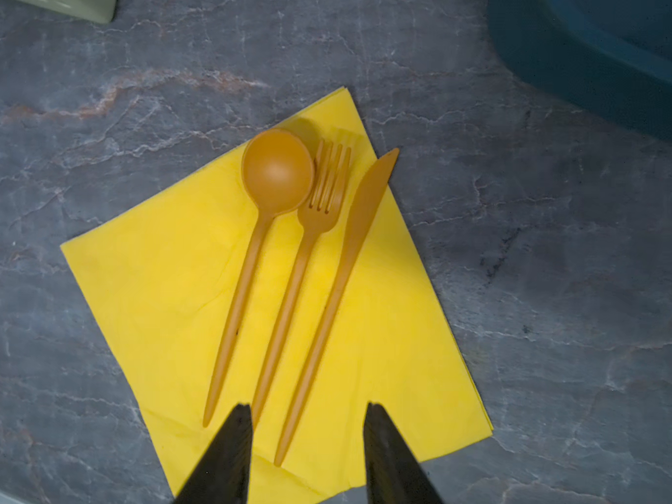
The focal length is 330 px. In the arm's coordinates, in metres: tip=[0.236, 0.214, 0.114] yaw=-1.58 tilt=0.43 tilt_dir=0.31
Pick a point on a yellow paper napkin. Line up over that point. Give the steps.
Yellow paper napkin: pixel (155, 265)
Where the gripper would land: (326, 316)
Error right in the picture: about -0.107 m
Error up in the picture: about 0.026 m
Picture right, in the arm's axes = (cos(yaw), sin(yaw)) = (cos(-1.58), sin(-1.58)) = (-0.009, -1.000)
Picture up, in the arm's axes = (-sin(yaw), cos(yaw)) = (1.000, -0.009)
Move = error right * picture right + error up * picture up = -0.107 * (-0.009, -1.000) + 0.026 * (1.000, -0.009) = (0.027, 0.107) m
New position = tip + move = (0.236, 0.214) + (0.027, 0.107) = (0.263, 0.321) m
Distance to move = sqrt(0.027^2 + 0.107^2) = 0.110 m
Lined up to begin with (within 0.02 m)? 0.110 >= 0.02, so no
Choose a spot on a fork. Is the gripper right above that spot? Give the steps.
Fork: pixel (319, 214)
Where the gripper would land: (326, 316)
Error right in the picture: about -0.005 m
Error up in the picture: about 0.057 m
Picture right, in the arm's axes = (cos(yaw), sin(yaw)) = (cos(-1.58), sin(-1.58)) = (-0.009, -1.000)
Picture up, in the arm's axes = (-sin(yaw), cos(yaw)) = (1.000, -0.009)
Move = error right * picture right + error up * picture up = -0.005 * (-0.009, -1.000) + 0.057 * (1.000, -0.009) = (0.057, 0.004) m
New position = tip + move = (0.236, 0.214) + (0.057, 0.004) = (0.293, 0.218) m
Distance to move = sqrt(0.057^2 + 0.004^2) = 0.057 m
Lined up (within 0.02 m)? 0.057 >= 0.02, so no
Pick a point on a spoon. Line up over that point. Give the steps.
Spoon: pixel (277, 156)
Where the gripper would land: (326, 316)
Error right in the picture: about -0.026 m
Error up in the picture: about 0.085 m
Picture right, in the arm's axes = (cos(yaw), sin(yaw)) = (cos(-1.58), sin(-1.58)) = (-0.009, -1.000)
Picture up, in the arm's axes = (-sin(yaw), cos(yaw)) = (1.000, -0.009)
Move = error right * picture right + error up * picture up = -0.026 * (-0.009, -1.000) + 0.085 * (1.000, -0.009) = (0.085, 0.025) m
New position = tip + move = (0.236, 0.214) + (0.085, 0.025) = (0.321, 0.239) m
Distance to move = sqrt(0.085^2 + 0.025^2) = 0.089 m
Lined up to begin with (within 0.02 m)? 0.089 >= 0.02, so no
